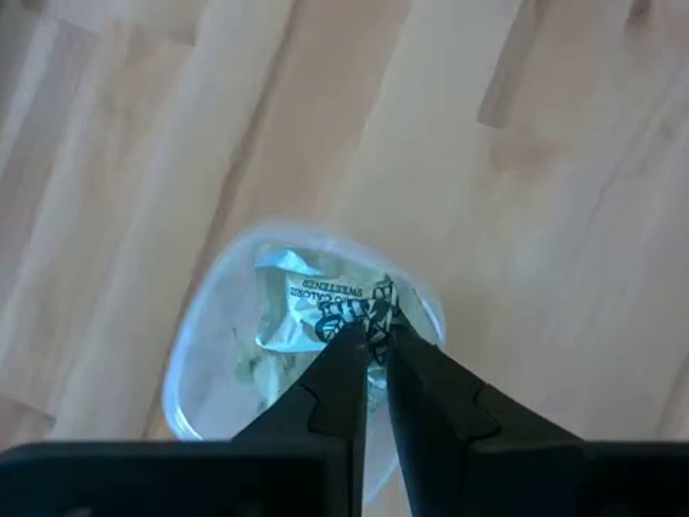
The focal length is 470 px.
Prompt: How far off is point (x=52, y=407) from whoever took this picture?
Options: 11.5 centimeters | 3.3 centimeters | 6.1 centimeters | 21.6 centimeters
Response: 21.6 centimeters

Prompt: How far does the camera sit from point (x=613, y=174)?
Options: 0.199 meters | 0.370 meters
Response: 0.199 meters

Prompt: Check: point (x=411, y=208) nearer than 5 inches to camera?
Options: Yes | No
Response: No

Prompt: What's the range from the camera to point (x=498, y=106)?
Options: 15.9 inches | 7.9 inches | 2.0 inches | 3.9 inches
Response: 7.9 inches

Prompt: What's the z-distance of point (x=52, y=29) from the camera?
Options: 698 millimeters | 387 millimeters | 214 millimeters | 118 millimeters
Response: 214 millimeters

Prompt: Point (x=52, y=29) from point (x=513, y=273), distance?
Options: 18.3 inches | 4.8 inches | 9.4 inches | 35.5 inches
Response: 9.4 inches

